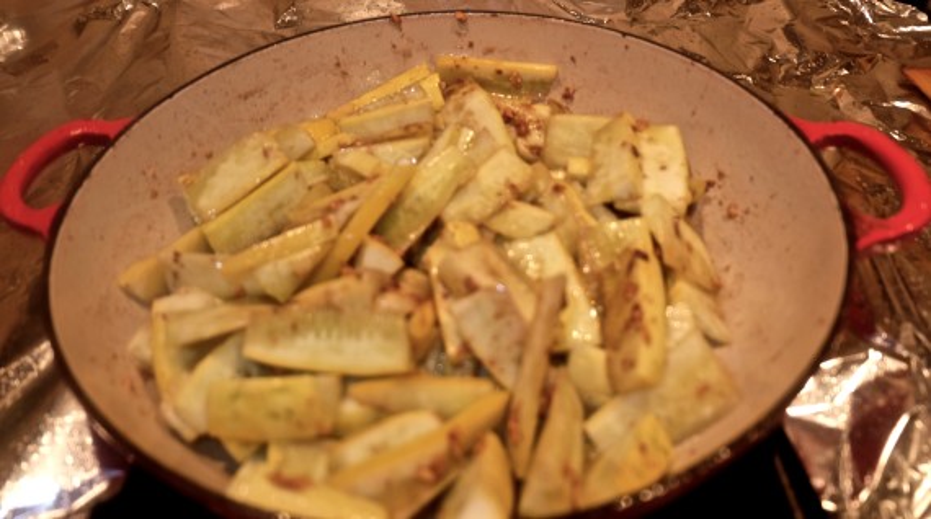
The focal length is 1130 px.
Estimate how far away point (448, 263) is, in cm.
46.2
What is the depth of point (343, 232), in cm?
47.7
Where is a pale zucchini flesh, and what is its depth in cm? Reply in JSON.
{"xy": [330, 341], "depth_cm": 43.1}
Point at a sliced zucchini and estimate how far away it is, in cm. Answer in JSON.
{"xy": [420, 394], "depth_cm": 42.4}
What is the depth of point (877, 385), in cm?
50.3
